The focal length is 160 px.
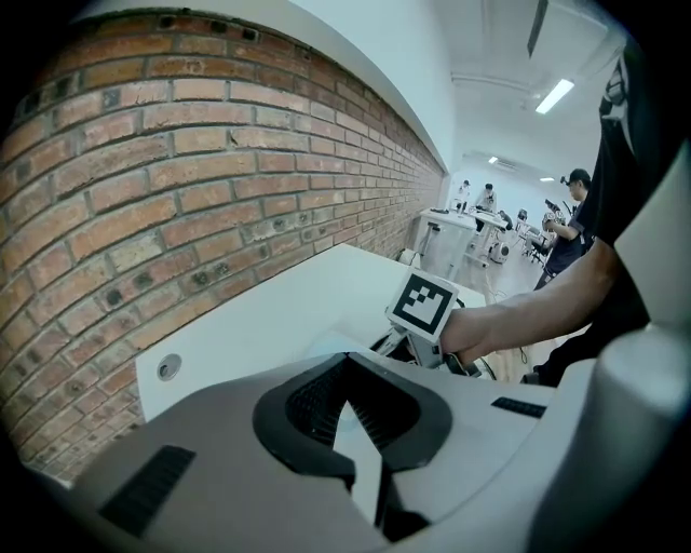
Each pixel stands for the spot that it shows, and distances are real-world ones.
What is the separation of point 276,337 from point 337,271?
0.292m

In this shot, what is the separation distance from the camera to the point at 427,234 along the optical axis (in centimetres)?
182.2

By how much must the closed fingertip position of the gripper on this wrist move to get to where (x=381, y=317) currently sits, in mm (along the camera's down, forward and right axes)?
(49, 280, 85)

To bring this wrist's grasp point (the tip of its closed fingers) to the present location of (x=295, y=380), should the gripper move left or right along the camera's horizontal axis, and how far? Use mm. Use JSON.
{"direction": "left", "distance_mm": 31}

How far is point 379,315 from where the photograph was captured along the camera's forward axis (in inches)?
15.40

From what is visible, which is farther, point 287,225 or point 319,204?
point 319,204

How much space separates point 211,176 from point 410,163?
143.8cm

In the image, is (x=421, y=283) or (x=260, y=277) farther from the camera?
(x=260, y=277)

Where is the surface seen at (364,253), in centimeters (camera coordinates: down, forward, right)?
(-9.2, 67.4, 8.6)

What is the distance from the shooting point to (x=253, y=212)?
37.4 cm

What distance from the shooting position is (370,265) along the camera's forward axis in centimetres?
59.3

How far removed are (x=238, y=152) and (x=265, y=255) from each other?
277mm

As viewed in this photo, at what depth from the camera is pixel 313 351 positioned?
0.305 m

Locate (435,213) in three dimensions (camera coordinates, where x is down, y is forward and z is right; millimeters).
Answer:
(-748, 1751, 1105)

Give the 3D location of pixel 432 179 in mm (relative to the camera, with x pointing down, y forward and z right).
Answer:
(-1452, 2101, 1345)

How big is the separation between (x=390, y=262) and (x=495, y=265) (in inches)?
135.65

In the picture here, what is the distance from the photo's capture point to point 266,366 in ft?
0.873

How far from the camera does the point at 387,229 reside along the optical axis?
3.855 ft

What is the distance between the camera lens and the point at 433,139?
3.454 ft

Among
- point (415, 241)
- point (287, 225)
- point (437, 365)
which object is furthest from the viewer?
point (415, 241)

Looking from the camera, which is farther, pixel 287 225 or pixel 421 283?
pixel 287 225

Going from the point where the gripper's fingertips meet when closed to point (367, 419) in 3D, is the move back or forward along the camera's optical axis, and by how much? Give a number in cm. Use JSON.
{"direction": "back", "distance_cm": 2.7}

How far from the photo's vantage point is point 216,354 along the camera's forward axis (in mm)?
265

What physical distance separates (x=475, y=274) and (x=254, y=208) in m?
3.017

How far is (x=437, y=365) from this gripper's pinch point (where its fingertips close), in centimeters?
11.9

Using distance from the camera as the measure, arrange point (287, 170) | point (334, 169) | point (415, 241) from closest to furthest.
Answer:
1. point (287, 170)
2. point (334, 169)
3. point (415, 241)

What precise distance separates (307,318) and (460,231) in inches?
70.20
